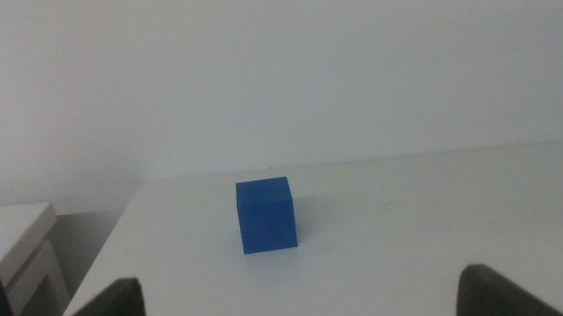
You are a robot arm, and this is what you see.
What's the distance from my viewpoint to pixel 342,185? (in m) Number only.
0.606
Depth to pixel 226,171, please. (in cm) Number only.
67.1
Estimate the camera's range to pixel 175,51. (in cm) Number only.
60.7
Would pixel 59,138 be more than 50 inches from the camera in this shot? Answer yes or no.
no
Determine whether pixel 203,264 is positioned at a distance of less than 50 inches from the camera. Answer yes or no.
yes
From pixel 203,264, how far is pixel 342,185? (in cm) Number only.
20.2
